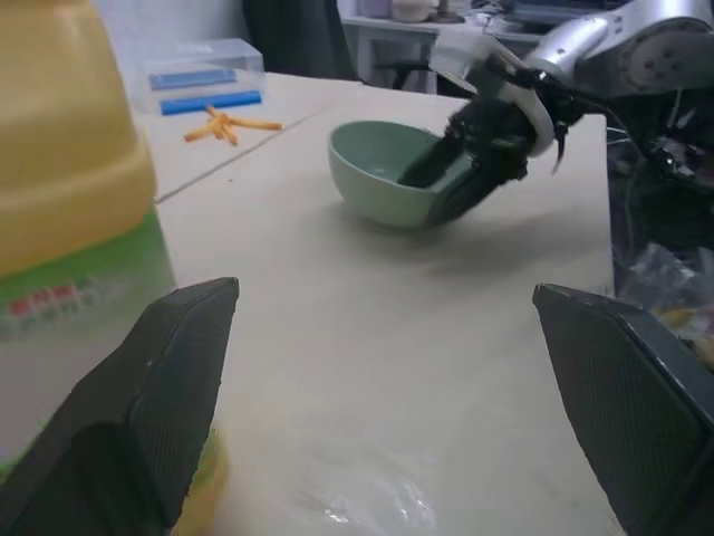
- Estimate the distance from the camera to the bottle at pixel 66,168. Report lengths in millimetres. A rough figure will do.
- The camera sees the bottle at pixel 66,168 at a depth of 90 millimeters.
- Depth of the spot at pixel 50,154 from the viewer? Report lengths in millimetres. A rough figure will do.
- The camera depth at the spot at pixel 50,154 is 88 millimeters.
- Distance, the bottle at pixel 66,168 to the spot at pixel 426,281? Report lengths in millimetres. A rough figure will do.
- The direct distance between the bottle at pixel 66,168 and the spot at pixel 426,281 works out to 264 millimeters.
